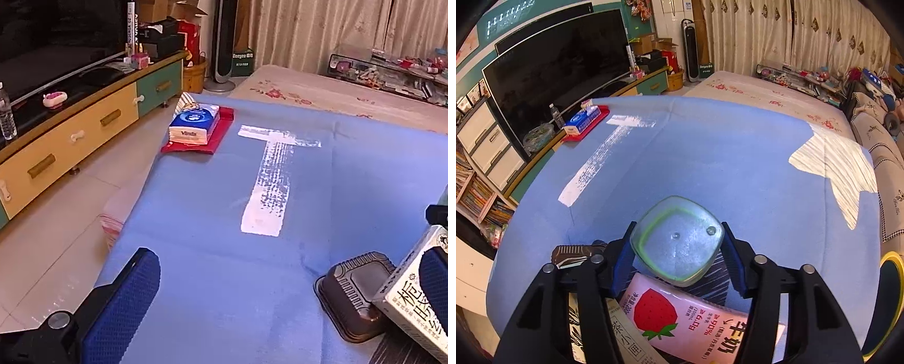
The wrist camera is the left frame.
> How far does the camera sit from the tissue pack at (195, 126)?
414 mm
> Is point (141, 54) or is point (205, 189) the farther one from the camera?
point (141, 54)
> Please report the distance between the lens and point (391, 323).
213 mm
